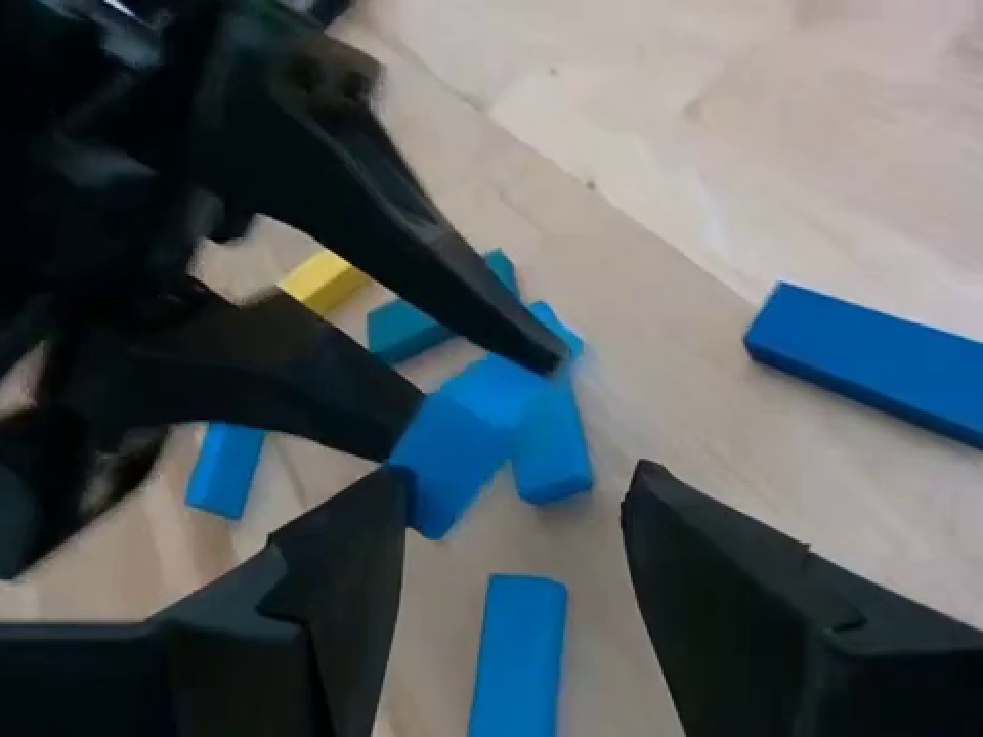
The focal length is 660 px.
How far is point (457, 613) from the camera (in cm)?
24.4
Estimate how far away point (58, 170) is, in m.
0.11
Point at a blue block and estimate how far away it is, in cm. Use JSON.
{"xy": [934, 377], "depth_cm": 18.1}
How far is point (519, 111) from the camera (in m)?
0.34
